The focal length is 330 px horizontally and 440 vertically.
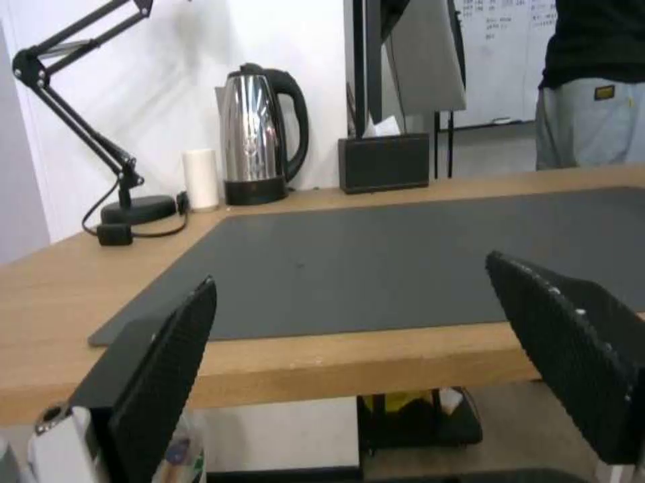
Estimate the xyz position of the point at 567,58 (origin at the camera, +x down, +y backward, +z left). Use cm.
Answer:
(-48.1, -109.0, -83.2)

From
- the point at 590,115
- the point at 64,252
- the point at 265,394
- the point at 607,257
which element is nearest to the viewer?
the point at 265,394

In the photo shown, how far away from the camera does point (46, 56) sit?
23.08 inches

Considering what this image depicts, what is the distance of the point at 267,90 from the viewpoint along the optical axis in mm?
705

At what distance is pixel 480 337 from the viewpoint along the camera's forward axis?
0.216 metres

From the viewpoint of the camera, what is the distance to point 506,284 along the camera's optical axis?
111 mm

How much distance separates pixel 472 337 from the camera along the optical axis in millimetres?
217

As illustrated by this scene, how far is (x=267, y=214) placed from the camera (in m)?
0.628

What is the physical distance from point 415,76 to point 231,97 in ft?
5.041

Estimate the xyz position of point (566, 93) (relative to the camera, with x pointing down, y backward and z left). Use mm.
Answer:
(-391, -1088, -827)

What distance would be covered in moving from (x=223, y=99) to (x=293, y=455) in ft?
3.014

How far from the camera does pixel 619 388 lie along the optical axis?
2.77 inches

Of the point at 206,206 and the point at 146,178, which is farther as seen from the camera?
the point at 146,178

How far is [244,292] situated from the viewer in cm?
30.6

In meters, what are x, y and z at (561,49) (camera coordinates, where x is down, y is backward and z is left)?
(-0.514, -1.114, -0.829)

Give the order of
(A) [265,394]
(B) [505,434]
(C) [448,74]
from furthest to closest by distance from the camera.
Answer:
1. (C) [448,74]
2. (B) [505,434]
3. (A) [265,394]

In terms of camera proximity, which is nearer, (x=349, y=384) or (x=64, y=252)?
(x=349, y=384)

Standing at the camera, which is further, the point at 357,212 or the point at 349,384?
the point at 357,212

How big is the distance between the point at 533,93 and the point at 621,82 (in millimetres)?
1739

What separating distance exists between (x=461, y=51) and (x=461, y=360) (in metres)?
1.792

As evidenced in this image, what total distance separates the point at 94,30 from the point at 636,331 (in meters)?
1.014

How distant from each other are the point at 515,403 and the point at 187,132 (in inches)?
59.81

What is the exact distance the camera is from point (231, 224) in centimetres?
56.6
